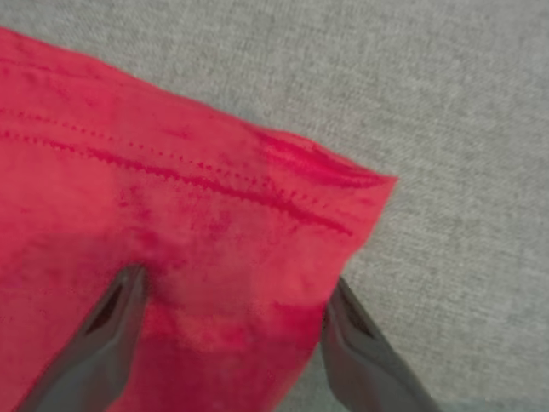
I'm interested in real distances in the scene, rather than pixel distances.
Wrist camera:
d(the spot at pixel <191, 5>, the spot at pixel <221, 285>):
2.7in
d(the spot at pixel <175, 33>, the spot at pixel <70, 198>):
1.9in
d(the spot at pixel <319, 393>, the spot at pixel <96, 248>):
2.5in
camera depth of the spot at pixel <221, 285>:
3.8in
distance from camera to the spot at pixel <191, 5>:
4.1in
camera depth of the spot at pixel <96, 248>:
3.7in
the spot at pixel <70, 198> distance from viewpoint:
3.7in
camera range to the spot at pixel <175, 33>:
4.0in
